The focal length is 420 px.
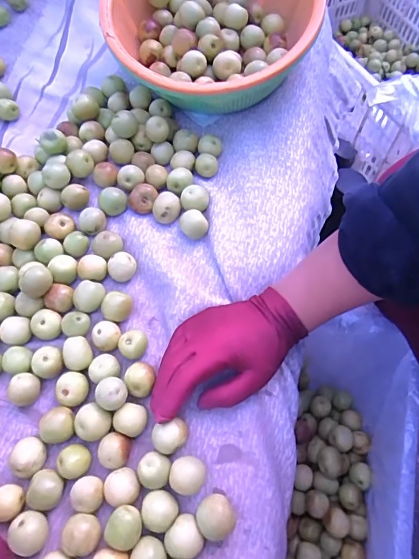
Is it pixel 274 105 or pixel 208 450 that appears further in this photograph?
pixel 274 105

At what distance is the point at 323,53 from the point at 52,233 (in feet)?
1.466

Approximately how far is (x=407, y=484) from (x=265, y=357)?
0.241 m

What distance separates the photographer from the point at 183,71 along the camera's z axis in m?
0.509

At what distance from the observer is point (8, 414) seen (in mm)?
409

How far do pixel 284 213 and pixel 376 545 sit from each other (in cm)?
39.8

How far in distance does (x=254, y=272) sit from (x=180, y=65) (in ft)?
0.932

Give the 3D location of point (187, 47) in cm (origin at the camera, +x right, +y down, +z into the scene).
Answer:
(-2.7, -29.3, 51.9)

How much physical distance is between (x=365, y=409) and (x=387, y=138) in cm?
48.2

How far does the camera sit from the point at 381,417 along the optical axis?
549 millimetres

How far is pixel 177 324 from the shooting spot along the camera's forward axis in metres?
0.427

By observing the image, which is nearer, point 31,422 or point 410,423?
point 31,422

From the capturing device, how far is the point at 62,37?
2.030ft

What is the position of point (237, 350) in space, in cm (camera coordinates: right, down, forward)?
(2.4, 6.1, 36.8)

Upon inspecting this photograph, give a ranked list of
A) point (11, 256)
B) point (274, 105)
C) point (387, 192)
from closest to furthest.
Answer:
1. point (387, 192)
2. point (11, 256)
3. point (274, 105)

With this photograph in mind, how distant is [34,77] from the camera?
598 millimetres

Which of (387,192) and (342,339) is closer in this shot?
(387,192)

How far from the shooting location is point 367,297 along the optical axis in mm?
372

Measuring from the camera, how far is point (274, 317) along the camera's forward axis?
0.393 metres

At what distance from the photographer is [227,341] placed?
37.2 centimetres

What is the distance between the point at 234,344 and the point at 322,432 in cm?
32.1

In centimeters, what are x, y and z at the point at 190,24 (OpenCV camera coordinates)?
(-2.5, -33.7, 54.0)

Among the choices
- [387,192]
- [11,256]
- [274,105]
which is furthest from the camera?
[274,105]
